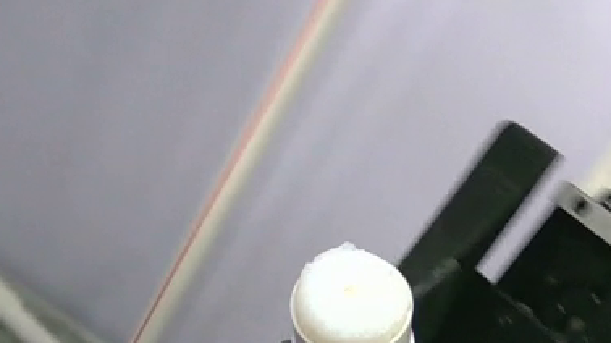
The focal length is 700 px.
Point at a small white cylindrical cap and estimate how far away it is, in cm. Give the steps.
Pixel: (351, 295)
Opposite edges: (293, 325), (411, 321)
Span in the image = sqrt((411 - 293)^2 + (325 - 321)^2) = 118 px
Physical span: about 1.7 cm
Distance = focal length * physical span / span in the image = 700 * 1.7 / 118 = 10.1 cm
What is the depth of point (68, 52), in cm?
77.4
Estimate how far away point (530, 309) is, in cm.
25.0
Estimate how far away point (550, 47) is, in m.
0.75
